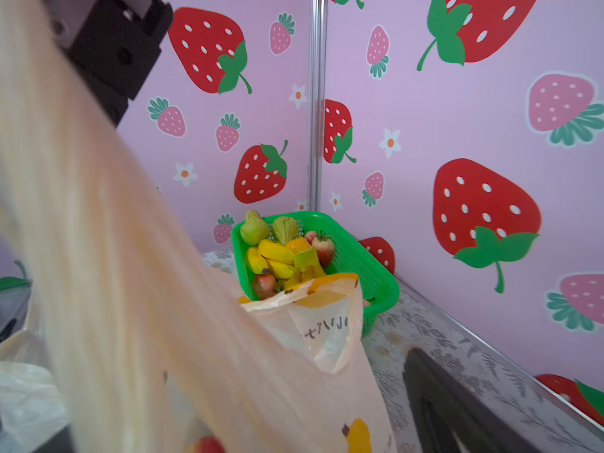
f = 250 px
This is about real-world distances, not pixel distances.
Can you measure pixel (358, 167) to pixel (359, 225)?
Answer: 15.5 centimetres
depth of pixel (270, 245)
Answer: 55.4 centimetres
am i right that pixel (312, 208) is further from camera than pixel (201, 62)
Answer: Yes
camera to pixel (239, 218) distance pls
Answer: 79.6 centimetres
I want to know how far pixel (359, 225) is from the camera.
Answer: 74.4 centimetres
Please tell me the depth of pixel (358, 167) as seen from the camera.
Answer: 70.2 centimetres
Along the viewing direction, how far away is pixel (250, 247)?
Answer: 61.6 centimetres
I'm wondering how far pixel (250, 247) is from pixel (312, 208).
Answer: 34.9 centimetres
